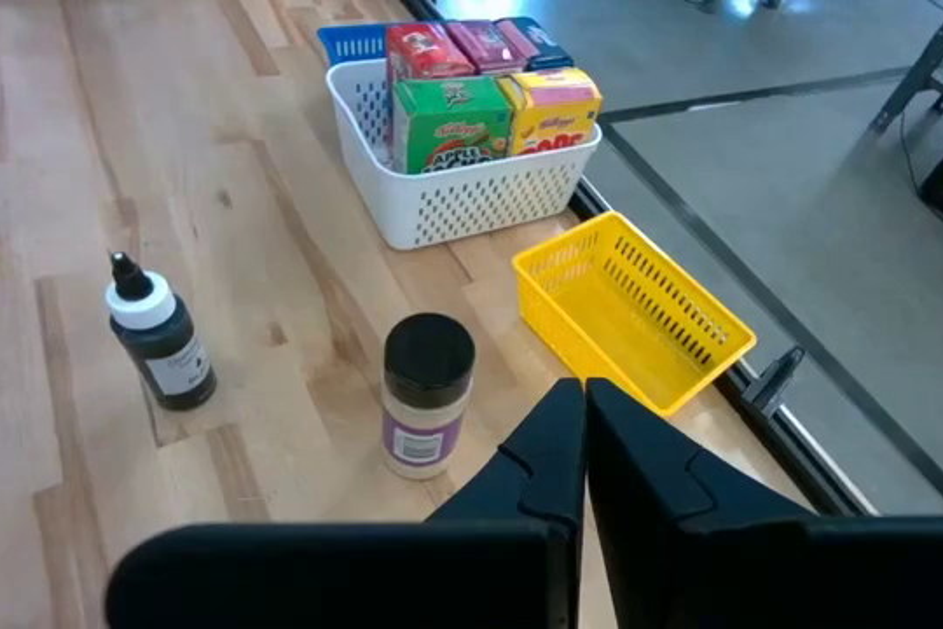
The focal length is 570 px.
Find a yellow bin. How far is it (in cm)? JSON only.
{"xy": [640, 331], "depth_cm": 45.5}
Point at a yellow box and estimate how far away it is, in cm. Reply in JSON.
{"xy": [554, 96], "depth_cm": 41.1}
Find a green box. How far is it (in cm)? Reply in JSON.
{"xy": [453, 114], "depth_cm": 37.9}
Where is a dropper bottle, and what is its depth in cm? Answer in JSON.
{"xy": [151, 320], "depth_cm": 28.0}
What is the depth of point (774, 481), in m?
0.397
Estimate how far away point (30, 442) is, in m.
0.314
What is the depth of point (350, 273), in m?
0.434
